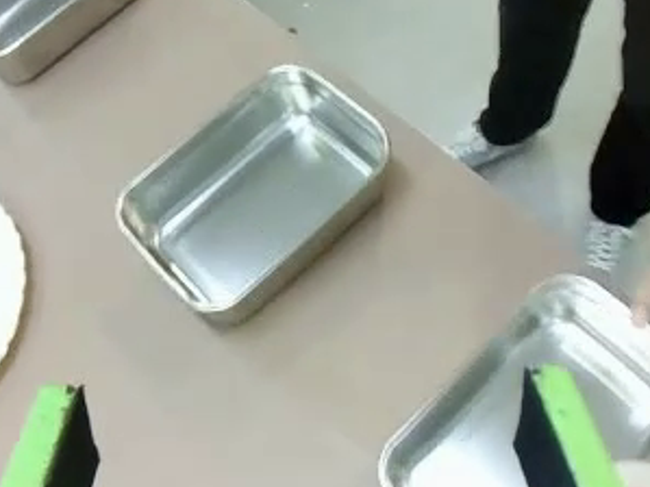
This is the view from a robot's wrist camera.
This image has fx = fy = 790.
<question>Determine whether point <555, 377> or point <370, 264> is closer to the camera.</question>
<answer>point <555, 377></answer>
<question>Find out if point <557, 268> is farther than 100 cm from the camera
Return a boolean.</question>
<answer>false</answer>
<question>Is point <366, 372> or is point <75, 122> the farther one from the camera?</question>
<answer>point <75, 122></answer>
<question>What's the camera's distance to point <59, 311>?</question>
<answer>approximately 58.3 cm</answer>
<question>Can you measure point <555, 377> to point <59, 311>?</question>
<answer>approximately 50.5 cm</answer>
